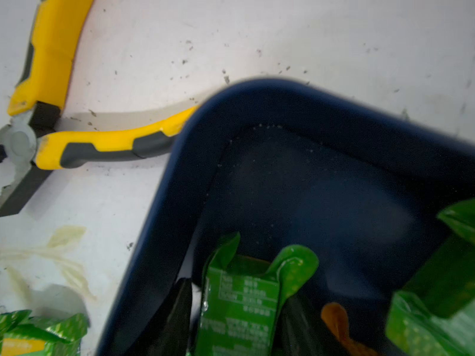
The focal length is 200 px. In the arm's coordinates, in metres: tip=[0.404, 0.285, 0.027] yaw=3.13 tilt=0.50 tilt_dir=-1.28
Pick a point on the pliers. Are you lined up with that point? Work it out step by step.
Pliers: pixel (39, 150)
Spot straight below the gripper: (232, 288)
Gap right in the image ~ -0.097 m
Gap up in the image ~ 0.061 m
Image right, in the arm's axes = (cos(yaw), sin(yaw)) = (cos(3.13), sin(3.13)) = (-1.000, 0.012)
Image up, in the arm's axes = (-sin(yaw), cos(yaw)) = (-0.012, -1.000)
Move = gap right * image right + gap up * image up = -0.097 * (-1.000, 0.012) + 0.061 * (-0.012, -1.000) = (0.096, -0.062) m
Goal = tip + move = (0.404, 0.285) + (0.096, -0.062) = (0.500, 0.223) m
Length of the move = sqrt(0.096**2 + (-0.062)**2) = 0.114 m
Lined up (within 0.02 m)? 0.114 >= 0.02, so no
